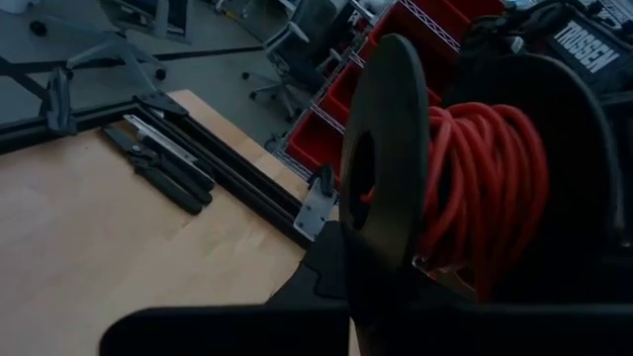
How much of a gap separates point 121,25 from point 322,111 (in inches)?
43.66

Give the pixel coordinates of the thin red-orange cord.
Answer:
(482, 188)

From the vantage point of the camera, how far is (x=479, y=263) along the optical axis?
8.5 centimetres

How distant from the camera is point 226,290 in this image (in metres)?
0.350

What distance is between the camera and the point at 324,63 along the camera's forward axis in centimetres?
291.2

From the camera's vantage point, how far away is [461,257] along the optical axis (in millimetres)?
85

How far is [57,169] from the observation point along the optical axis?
1.072 ft

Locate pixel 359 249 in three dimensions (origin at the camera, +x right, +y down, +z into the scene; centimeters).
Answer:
(1.1, 1.8, 8.3)

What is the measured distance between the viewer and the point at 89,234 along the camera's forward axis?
0.300m

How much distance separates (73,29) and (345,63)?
158.7cm

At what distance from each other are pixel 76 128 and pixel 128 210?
0.401ft

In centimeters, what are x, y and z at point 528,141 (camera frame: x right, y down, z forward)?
(5.5, -1.0, 8.2)

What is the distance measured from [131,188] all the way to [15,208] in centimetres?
10.5

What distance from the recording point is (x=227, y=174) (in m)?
0.474

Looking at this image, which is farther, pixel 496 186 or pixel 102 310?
pixel 102 310

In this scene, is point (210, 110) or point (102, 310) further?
point (210, 110)

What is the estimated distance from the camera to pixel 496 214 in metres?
0.082
